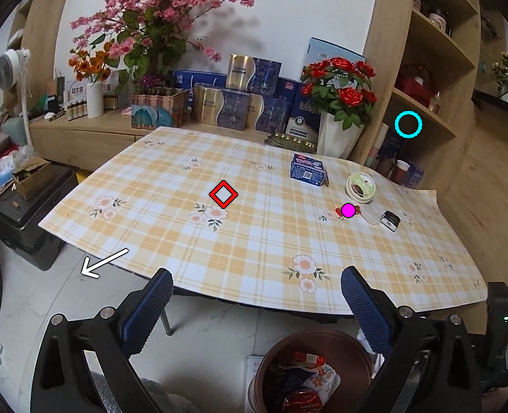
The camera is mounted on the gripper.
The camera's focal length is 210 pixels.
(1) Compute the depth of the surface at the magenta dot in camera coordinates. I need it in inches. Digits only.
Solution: 17.7
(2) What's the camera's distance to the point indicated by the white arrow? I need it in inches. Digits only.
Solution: 24.6
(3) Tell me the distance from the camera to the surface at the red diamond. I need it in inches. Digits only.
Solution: 16.3
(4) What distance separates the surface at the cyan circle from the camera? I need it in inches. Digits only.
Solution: 33.9
